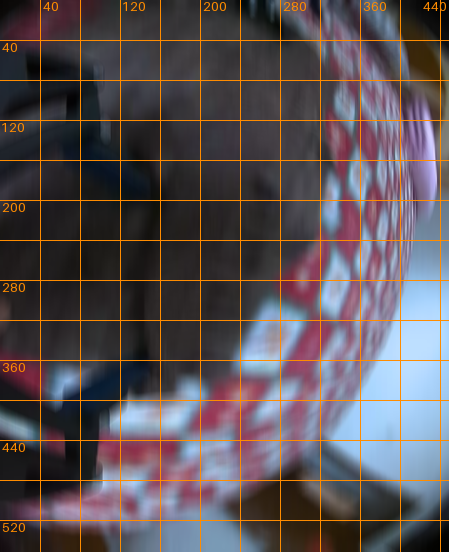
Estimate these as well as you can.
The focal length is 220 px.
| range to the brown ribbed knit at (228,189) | 13.6 cm. |
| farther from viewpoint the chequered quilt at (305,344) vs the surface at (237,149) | The chequered quilt at (305,344). |
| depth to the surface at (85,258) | 10.2 cm. |
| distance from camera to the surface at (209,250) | 13.8 cm. |
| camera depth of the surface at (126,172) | 8.2 cm. |
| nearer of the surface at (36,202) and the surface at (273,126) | The surface at (36,202). |
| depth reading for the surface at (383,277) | 46.8 cm. |
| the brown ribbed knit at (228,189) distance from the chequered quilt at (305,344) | 22.6 cm. |
